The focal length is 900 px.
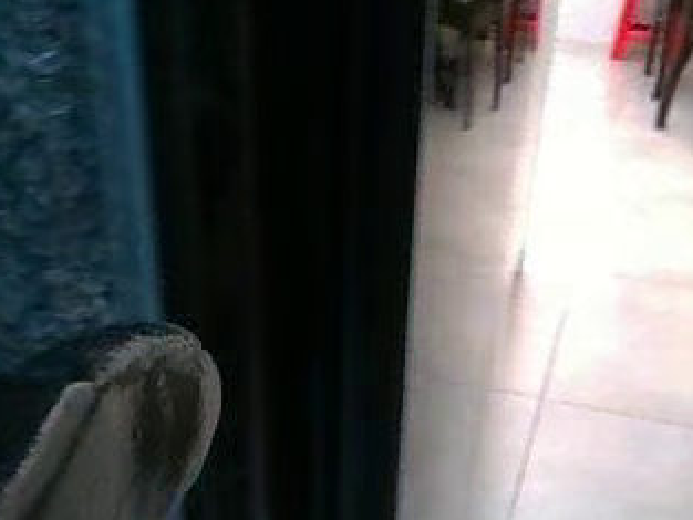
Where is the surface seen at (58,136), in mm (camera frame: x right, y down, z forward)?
(-75, -32, 245)

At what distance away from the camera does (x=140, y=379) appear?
8.5cm

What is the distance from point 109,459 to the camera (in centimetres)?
7.8

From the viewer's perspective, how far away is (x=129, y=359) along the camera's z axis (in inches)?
3.33

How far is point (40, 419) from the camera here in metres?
0.072

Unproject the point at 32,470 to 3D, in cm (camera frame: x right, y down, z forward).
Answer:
(-2.3, 1.5, 6.7)

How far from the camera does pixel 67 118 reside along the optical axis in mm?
243

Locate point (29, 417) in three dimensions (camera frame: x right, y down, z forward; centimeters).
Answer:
(-2.5, 1.2, 7.2)

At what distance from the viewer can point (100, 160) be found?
0.249m

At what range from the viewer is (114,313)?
0.891 feet

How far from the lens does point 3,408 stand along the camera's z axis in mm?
74

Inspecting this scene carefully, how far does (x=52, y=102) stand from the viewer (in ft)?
0.789
